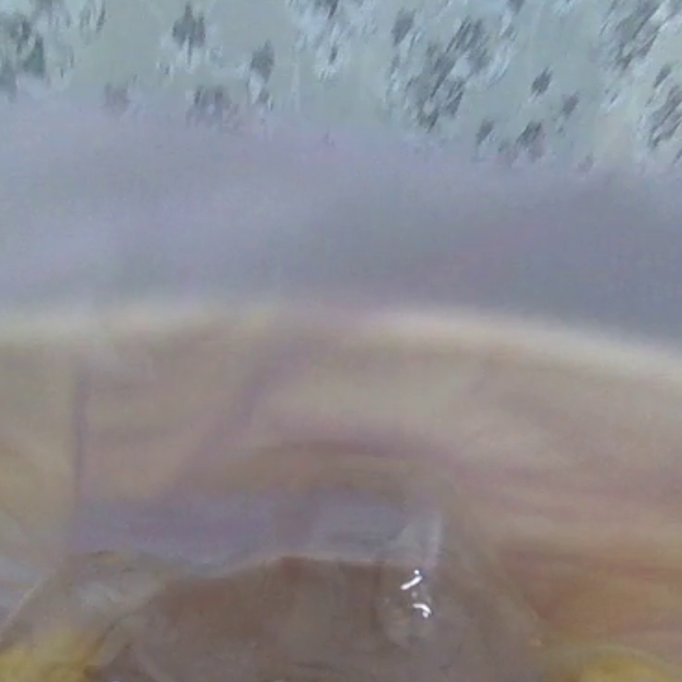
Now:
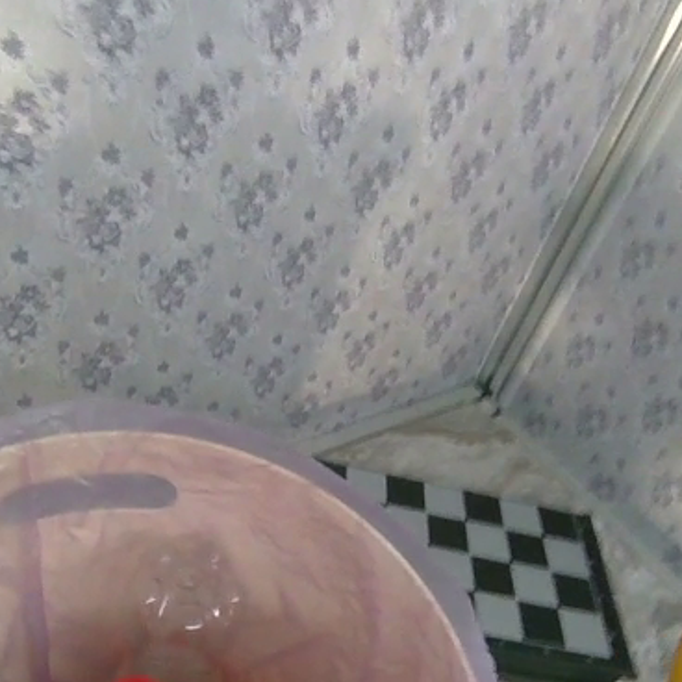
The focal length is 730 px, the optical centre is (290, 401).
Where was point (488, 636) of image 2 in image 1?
out of view
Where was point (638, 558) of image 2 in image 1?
out of view
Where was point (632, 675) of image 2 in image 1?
out of view
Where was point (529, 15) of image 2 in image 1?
out of view
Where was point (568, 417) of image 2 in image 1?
out of view
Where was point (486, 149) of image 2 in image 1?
out of view
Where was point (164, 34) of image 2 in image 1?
out of view
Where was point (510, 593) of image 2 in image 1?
out of view
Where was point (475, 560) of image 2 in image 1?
out of view
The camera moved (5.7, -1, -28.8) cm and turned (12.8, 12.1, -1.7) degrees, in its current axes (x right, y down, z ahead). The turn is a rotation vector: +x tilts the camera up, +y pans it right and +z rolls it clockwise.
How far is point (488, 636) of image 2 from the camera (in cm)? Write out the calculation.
Match in image 1: out of view, so can't triangulate
Estimated depth ≈ 60.9 cm
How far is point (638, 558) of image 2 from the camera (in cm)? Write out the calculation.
Match in image 1: out of view, so can't triangulate
Estimated depth ≈ 76.9 cm
